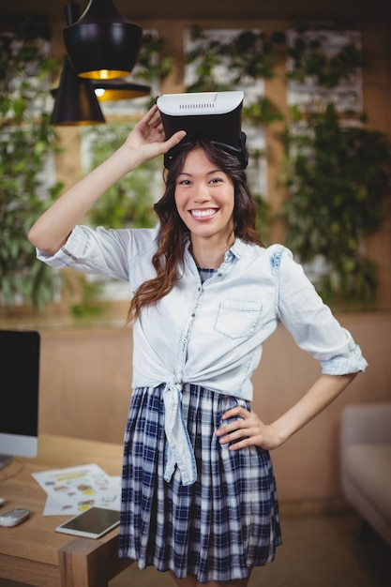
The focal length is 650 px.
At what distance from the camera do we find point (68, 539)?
1679 millimetres

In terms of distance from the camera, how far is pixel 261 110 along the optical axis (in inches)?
156

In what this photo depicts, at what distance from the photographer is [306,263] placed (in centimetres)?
406

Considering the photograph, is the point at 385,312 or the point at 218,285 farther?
the point at 385,312

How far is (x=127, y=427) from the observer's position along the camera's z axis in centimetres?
160

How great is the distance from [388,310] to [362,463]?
1090mm

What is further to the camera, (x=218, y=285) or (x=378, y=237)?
(x=378, y=237)

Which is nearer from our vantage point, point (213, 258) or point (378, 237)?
point (213, 258)

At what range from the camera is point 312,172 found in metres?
4.03

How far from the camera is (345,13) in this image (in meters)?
3.97

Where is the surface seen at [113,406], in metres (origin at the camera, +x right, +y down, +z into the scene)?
(-0.44, 0.61, 3.48)

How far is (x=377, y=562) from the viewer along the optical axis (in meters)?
3.05

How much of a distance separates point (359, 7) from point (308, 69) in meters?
0.45

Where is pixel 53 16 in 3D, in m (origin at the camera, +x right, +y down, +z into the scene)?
(-0.83, -1.63, 3.81)

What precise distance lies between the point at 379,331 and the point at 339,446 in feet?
2.21

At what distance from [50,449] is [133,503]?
3.27 ft

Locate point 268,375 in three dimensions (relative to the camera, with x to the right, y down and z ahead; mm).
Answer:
(399, 448, 3545)

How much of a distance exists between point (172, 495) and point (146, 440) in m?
0.14

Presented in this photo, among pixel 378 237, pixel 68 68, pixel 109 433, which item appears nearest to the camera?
pixel 68 68

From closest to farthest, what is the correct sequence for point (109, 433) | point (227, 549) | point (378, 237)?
point (227, 549)
point (109, 433)
point (378, 237)

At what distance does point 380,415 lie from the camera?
3.37 m

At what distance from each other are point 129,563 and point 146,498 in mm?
341

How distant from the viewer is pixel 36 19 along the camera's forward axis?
3.79 m
